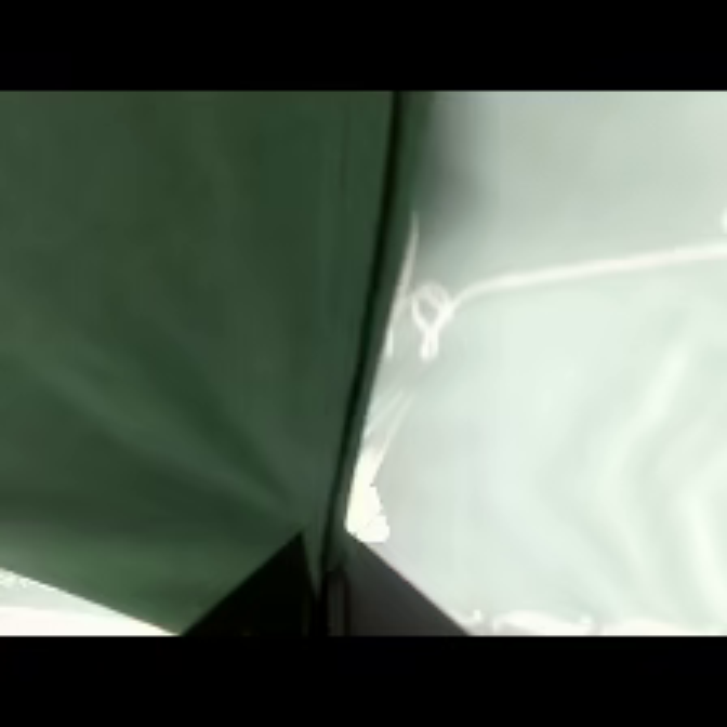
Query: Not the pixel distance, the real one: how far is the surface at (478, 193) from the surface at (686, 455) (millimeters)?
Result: 91
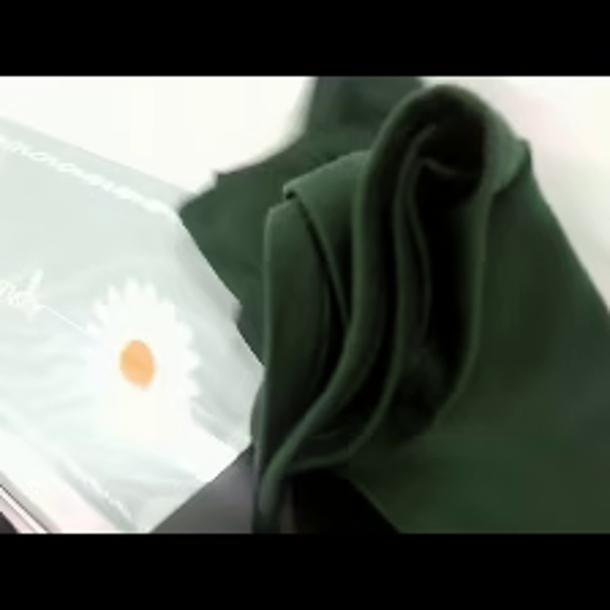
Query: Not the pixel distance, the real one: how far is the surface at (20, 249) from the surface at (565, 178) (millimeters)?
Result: 442
